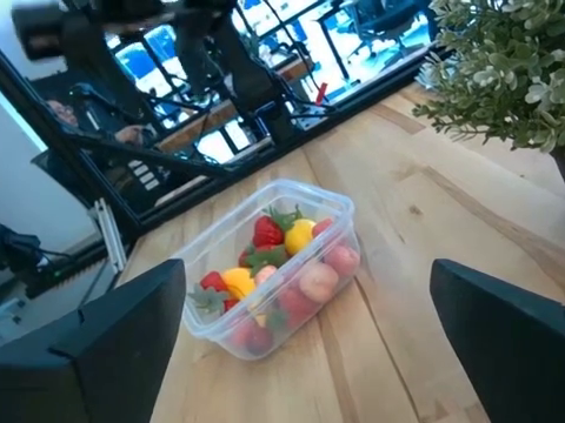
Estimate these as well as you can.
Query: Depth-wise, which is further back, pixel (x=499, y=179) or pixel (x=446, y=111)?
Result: pixel (x=499, y=179)
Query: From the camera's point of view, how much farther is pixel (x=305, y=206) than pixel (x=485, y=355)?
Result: 13.1 inches
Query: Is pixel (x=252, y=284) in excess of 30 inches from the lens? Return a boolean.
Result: false
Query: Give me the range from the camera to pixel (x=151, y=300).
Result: 3.2 inches
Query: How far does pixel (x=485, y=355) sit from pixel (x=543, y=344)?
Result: 0.7 inches
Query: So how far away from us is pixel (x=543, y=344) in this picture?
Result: 2.7 inches
